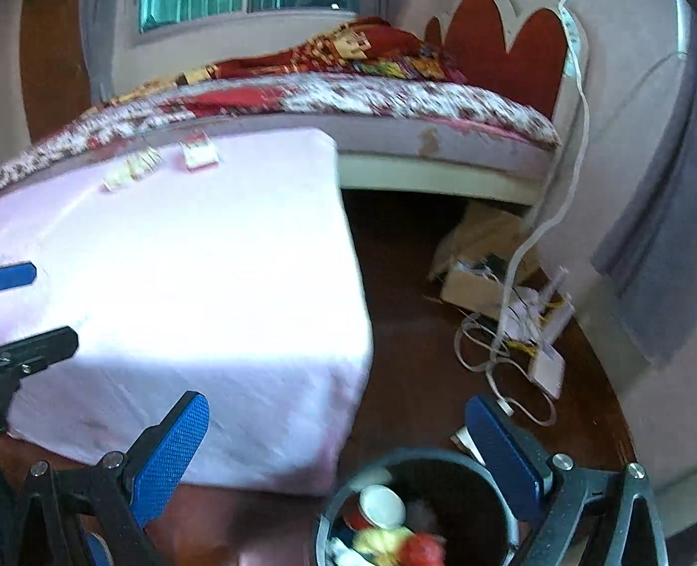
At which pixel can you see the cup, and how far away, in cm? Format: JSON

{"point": [382, 507], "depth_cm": 37.2}

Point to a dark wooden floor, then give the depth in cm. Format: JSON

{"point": [413, 320], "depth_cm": 81.2}

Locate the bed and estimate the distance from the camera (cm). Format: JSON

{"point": [433, 105], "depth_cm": 66.3}

